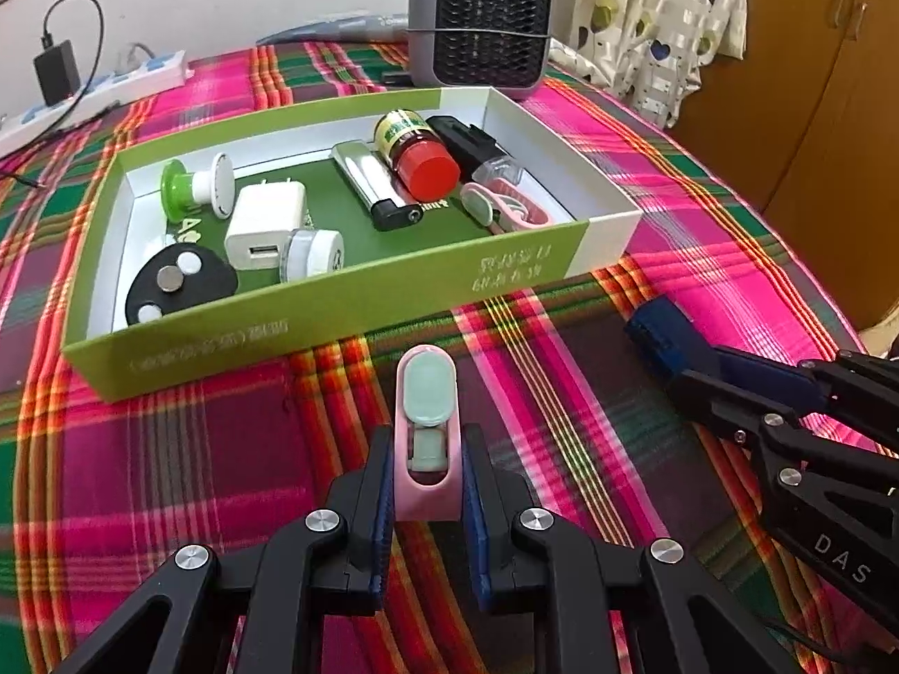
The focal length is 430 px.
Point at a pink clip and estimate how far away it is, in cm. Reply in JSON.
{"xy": [437, 502], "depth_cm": 10.1}
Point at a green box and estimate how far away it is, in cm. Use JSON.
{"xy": [259, 323], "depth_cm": 13.1}
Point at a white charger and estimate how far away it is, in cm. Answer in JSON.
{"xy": [267, 213], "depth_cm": 16.8}
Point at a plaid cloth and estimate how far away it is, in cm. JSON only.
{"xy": [217, 464], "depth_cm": 12.3}
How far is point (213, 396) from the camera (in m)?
0.138
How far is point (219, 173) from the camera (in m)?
0.174
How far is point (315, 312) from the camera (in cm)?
13.8
